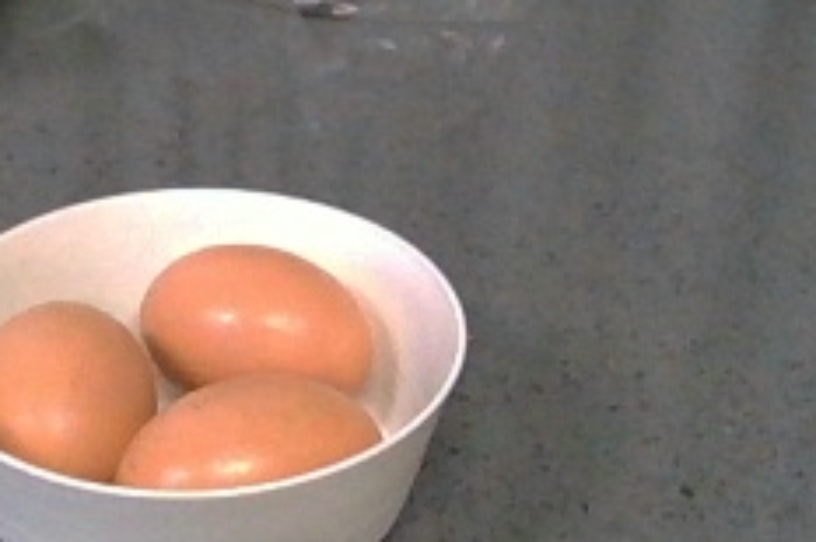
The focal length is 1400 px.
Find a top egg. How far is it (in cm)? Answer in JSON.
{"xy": [232, 312], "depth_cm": 32.2}
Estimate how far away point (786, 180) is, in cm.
46.4
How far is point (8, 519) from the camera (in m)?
0.282
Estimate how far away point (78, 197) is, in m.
0.453
